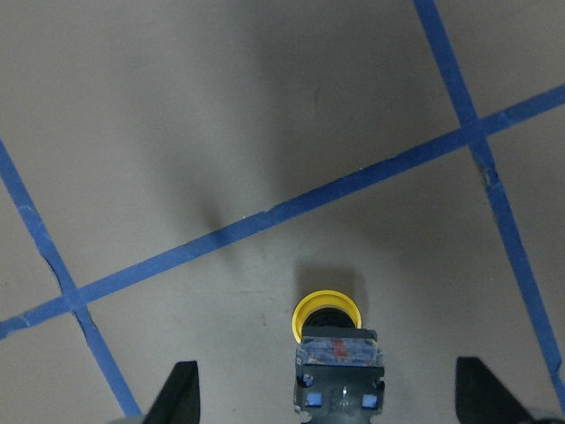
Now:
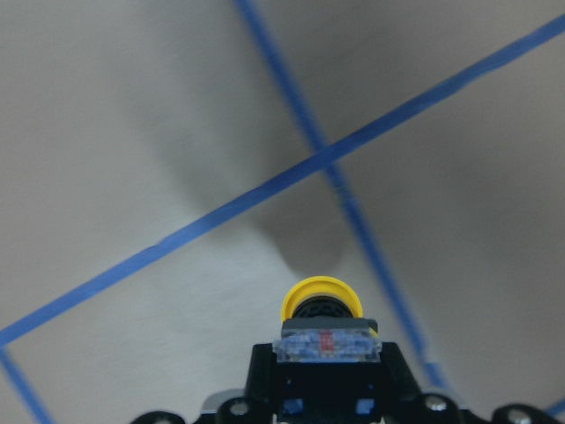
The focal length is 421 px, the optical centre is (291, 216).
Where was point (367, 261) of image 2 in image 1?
[503, 258]
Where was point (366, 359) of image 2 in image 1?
moved
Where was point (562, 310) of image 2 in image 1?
out of view
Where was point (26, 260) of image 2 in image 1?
[124, 212]
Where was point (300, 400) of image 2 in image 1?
moved
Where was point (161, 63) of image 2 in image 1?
out of view
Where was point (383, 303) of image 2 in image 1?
[515, 309]
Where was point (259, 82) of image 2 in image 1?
[410, 36]
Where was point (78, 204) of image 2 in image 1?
[188, 157]
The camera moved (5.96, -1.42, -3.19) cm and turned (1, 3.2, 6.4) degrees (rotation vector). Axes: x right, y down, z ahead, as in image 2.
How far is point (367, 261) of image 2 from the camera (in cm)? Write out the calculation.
Same point in image 1: (503, 258)
Lens distortion: small
Corrected for the turn = (503, 258) rotated by (-1, -3.2, -6.4) degrees = (478, 242)
Disparity in x = 478 - 367 = 111 px
Pixels from centre = 478 - 291 = 187 px
Depth = (focal length × move right - pixels from centre × move ahead) / disparity = (421 × 5.96 - 187 × (-3.19)) / 111 = (2509.16 - (-596.53)) / 111 = 3105.69 / 111 = 28.0 cm
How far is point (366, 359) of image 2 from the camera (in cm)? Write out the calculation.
Same point in image 1: it moved, so can't triangulate
Depth ≈ 13.7 cm
